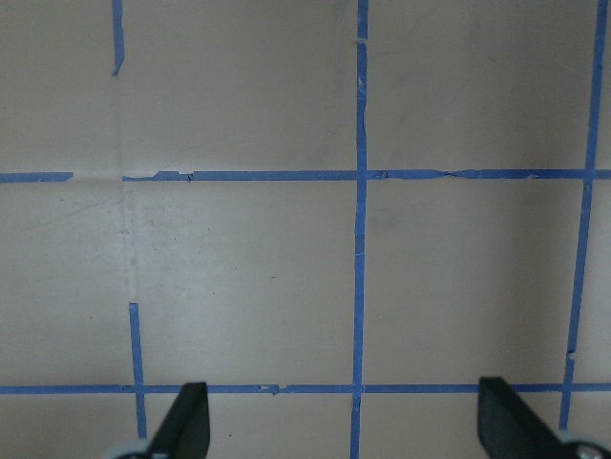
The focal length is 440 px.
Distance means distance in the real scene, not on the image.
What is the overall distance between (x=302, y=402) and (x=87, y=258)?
0.286 metres

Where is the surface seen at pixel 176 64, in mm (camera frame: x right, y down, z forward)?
(-132, -166, 448)

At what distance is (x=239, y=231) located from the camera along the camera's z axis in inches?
18.72

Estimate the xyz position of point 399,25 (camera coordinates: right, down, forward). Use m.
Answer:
(0.091, -0.203, 0.441)

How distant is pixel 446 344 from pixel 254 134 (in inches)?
12.23

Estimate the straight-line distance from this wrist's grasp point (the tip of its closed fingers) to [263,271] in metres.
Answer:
0.328

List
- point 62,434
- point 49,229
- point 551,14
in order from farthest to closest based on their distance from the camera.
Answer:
point 62,434, point 49,229, point 551,14

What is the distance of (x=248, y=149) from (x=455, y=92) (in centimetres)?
21.9

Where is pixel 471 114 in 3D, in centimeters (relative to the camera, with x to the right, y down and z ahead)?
(16.7, -11.8, 45.4)

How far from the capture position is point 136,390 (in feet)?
1.658

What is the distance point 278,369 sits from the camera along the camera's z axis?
500 millimetres

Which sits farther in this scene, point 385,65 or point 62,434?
point 62,434

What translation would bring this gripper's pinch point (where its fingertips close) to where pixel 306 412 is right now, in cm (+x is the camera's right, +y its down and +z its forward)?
(-1.2, 15.2, 34.9)

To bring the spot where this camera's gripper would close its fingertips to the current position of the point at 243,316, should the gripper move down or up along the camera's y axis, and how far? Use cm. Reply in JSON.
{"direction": "down", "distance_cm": 3.8}

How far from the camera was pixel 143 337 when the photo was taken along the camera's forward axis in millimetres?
495

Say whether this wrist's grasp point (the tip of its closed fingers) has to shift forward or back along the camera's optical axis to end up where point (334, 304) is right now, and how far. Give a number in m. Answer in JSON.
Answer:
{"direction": "forward", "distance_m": 0.328}

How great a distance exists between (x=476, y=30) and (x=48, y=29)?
42.9cm

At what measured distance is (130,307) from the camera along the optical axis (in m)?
0.489

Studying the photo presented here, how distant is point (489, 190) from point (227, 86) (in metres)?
0.292

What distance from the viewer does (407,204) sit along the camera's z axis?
469mm

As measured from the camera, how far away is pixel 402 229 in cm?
47.4

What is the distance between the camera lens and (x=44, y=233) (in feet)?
1.561

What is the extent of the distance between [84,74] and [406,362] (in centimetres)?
45.9

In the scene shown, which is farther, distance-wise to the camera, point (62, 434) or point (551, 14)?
point (62, 434)

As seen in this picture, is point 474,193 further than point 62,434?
No

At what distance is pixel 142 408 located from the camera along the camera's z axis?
0.509 metres

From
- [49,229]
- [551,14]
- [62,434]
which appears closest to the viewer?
[551,14]
